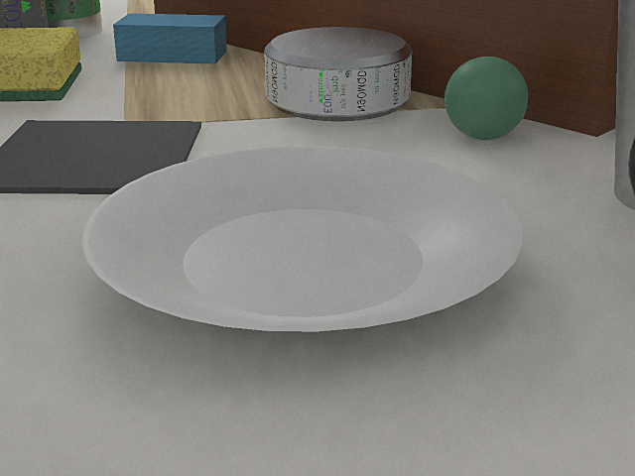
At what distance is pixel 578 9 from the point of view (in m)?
0.481

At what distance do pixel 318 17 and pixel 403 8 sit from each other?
0.071 metres

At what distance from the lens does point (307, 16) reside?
61.7cm

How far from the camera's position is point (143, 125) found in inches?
20.07

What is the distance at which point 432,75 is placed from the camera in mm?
561

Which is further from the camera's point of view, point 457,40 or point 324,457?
point 457,40

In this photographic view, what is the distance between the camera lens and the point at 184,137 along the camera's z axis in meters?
0.492

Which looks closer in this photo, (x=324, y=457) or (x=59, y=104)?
(x=324, y=457)

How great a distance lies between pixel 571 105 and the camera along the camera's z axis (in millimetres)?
501

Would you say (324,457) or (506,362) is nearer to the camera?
(324,457)

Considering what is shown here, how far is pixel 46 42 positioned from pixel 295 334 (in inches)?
13.23

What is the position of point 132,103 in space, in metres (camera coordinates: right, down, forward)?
(-0.109, -0.079, 0.554)

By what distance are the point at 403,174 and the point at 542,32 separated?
147 millimetres

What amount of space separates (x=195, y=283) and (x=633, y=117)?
0.644ft

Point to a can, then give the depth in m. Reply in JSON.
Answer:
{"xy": [337, 73], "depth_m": 0.506}

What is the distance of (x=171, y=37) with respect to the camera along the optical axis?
629mm

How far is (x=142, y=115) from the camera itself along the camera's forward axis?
533 mm

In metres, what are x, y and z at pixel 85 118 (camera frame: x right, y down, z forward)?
(-0.131, -0.067, 0.531)

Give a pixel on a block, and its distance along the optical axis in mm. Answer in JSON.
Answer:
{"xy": [170, 38], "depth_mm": 629}
